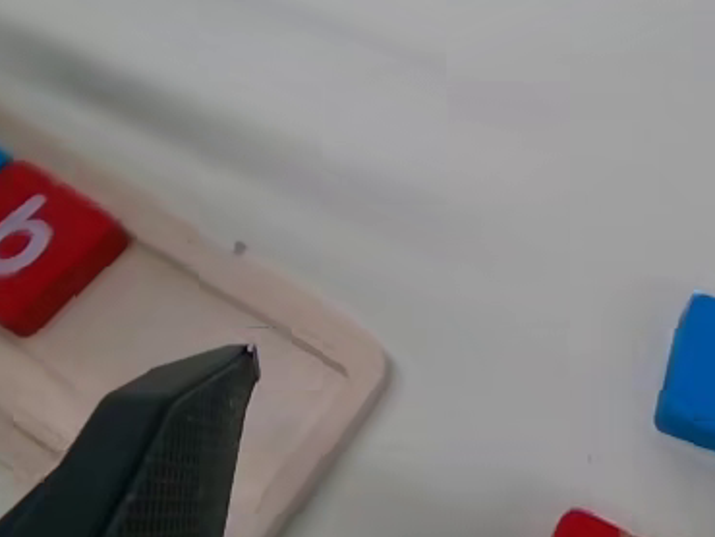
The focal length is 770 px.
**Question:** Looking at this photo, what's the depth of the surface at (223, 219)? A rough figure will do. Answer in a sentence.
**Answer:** The camera's distance to the surface at (223, 219) comes out to 17cm.

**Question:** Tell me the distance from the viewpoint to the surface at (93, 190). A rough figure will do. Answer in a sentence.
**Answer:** The estimated depth of the surface at (93, 190) from the camera is 18cm.

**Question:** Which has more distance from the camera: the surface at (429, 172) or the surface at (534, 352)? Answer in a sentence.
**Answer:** In this photo, of the surface at (534, 352) and the surface at (429, 172), the more distant one is the surface at (429, 172).

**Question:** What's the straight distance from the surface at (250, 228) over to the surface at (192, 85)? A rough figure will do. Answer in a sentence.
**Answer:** The Euclidean distance from the surface at (250, 228) to the surface at (192, 85) measures 5cm.

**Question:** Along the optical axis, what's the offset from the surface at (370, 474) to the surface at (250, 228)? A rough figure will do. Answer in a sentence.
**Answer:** Relative to the camera, the surface at (250, 228) is deeper than the surface at (370, 474) by 3cm.

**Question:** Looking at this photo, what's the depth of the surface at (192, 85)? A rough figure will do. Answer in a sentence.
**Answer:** Measured from the camera, the surface at (192, 85) is 20cm away.

